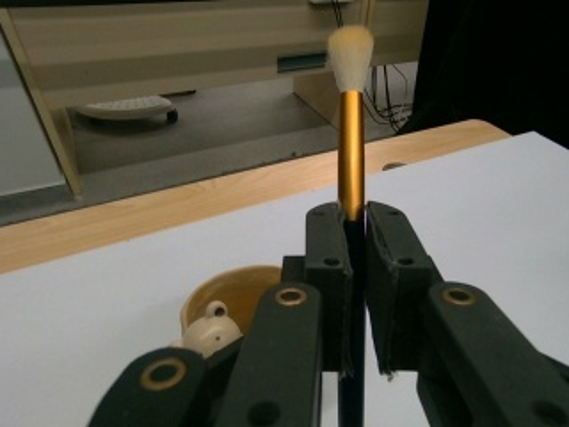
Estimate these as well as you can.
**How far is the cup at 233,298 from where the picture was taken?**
9.7 in

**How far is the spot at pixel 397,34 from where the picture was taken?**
62.6 in

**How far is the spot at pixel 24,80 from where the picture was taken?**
45.5 in

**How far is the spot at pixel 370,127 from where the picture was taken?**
76.2 in

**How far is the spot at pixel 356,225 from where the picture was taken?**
3.6 in

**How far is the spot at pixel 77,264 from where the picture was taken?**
14.0 in

